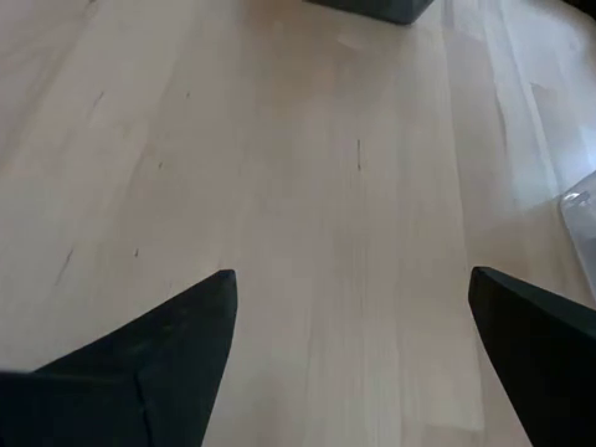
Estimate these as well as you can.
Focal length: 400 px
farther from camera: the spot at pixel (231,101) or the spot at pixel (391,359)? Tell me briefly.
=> The spot at pixel (231,101) sits farther back.
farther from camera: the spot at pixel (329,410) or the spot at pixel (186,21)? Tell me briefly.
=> The spot at pixel (186,21) sits farther back.
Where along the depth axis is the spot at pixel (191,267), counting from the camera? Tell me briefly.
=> Depth: 7.0 in.
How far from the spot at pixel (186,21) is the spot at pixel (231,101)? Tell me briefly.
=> Just about 2.4 in.
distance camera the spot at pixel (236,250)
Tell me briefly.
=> It's roughly 7.4 in from the lens.
